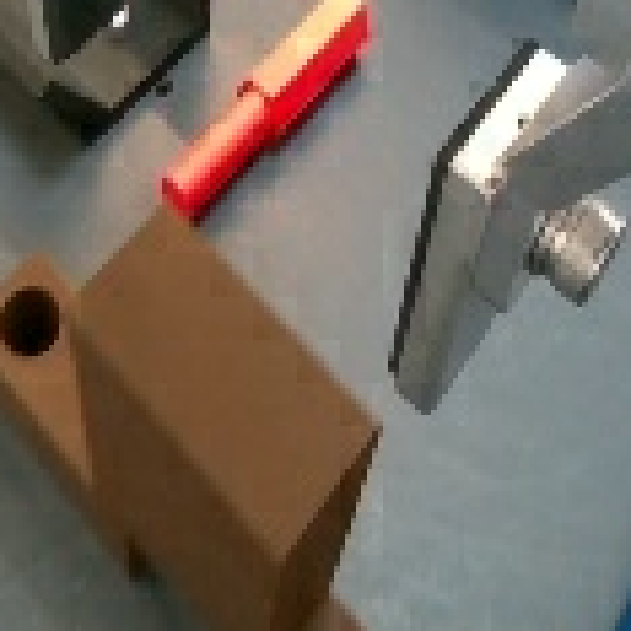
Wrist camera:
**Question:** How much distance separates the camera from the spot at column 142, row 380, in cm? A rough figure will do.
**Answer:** Depth: 16 centimetres.

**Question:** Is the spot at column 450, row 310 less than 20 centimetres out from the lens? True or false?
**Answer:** True

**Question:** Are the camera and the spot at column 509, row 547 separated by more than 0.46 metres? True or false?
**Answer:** False

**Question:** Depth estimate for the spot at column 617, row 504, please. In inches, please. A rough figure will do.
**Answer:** I'd estimate 11 inches.

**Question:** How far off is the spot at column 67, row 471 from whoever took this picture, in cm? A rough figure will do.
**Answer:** It's roughly 24 centimetres from the lens.

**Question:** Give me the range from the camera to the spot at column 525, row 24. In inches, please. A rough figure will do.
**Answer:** 15 inches.

